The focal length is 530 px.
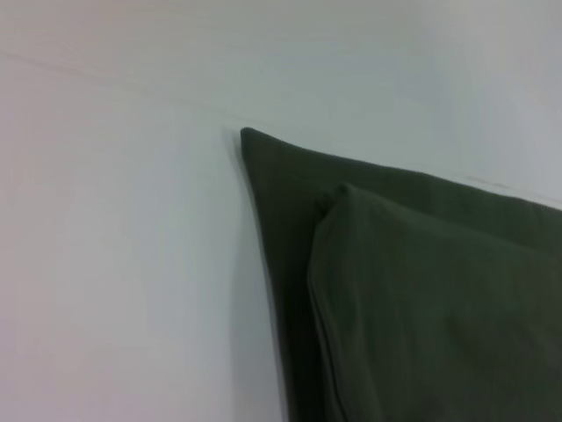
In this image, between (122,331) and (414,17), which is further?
(414,17)

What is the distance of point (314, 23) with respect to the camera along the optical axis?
17.17 inches

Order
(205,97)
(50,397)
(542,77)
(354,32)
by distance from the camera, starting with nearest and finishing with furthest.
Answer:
(50,397), (205,97), (354,32), (542,77)

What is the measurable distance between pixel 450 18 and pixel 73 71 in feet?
1.472

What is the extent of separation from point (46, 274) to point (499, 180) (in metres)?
0.343

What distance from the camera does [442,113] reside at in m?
0.446

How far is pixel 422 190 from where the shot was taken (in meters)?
0.374

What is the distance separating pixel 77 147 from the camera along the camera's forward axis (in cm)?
25.7

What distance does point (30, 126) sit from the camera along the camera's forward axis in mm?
254

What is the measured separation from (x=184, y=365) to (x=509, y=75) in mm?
495

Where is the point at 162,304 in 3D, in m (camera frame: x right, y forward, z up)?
(-0.050, 0.236, -0.040)

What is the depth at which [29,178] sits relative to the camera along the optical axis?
0.239m

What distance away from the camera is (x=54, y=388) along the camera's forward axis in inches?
7.89

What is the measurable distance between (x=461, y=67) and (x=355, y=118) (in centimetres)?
20.4

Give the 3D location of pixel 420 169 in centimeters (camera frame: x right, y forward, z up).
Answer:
(10.3, 38.2, 3.2)

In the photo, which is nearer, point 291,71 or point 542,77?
point 291,71

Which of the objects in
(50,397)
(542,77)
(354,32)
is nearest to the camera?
(50,397)

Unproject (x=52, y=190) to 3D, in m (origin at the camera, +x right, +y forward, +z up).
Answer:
(-0.099, 0.239, 0.010)

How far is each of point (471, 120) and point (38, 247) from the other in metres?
0.372

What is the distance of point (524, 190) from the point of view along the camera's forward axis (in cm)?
43.5

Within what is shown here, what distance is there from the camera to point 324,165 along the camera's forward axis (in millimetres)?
338

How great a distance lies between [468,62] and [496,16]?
0.186 meters

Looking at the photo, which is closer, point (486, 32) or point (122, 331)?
point (122, 331)
